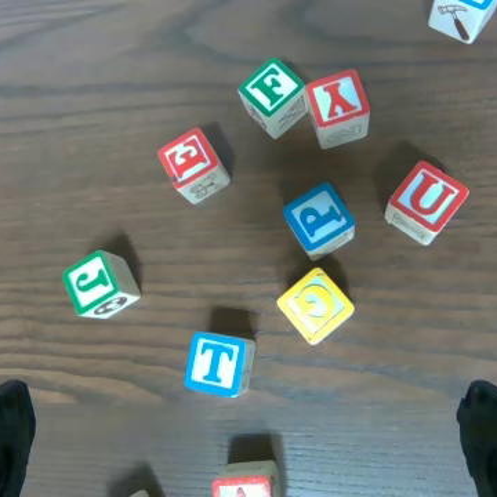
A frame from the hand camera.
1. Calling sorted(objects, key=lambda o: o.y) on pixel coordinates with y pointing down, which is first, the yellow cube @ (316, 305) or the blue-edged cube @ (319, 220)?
The blue-edged cube
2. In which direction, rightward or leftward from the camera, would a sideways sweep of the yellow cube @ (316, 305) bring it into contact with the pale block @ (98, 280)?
Leftward
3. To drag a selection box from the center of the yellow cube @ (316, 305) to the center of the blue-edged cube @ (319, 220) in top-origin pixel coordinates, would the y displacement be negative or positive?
Negative
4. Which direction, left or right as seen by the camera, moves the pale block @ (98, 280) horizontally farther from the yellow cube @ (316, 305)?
Left
